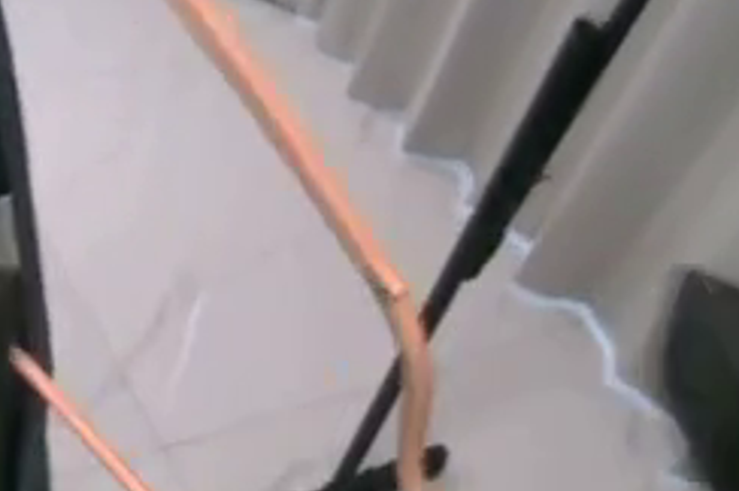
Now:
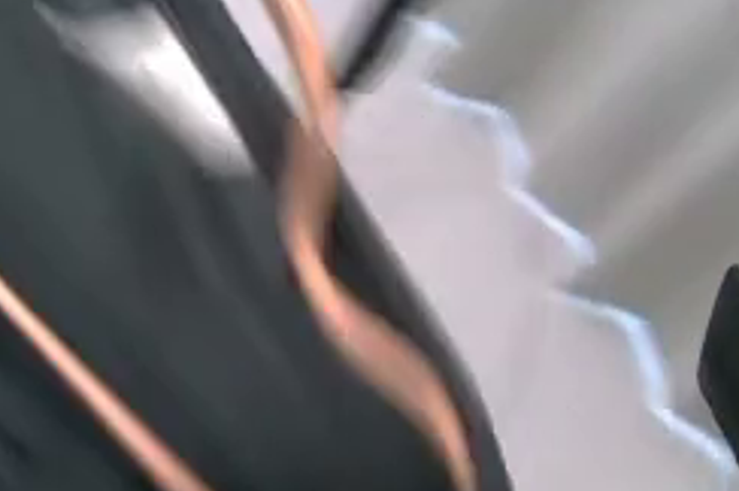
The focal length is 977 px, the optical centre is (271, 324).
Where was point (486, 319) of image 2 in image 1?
out of view
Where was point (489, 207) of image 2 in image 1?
[587, 398]
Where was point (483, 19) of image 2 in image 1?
[559, 224]
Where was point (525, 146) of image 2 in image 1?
[614, 338]
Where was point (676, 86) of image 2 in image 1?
out of view
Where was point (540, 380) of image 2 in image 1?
out of view
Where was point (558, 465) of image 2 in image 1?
out of view
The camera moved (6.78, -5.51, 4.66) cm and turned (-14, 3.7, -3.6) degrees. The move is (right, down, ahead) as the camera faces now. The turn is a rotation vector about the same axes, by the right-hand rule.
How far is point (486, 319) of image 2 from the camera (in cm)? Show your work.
In image 1: out of view, so can't triangulate
Depth by eye ~ 144.9 cm
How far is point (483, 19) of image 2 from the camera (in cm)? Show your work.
In image 1: (559, 224)
Lens distortion: small
Without the rotation = (559, 224) rotated by (14, -3.7, 3.6) degrees = (519, -7)
Parallax in x = 519 - 483 = 36 px
Pixels from centre = 519 - 271 = 248 px
Depth = (focal length * move right - pixels from centre * move ahead) / parallax = (977 * 6.78 - 248 * 4.66) / 36 = (6624.06 - 1155.68) / 36 = 5468.38 / 36 = 151.9 cm
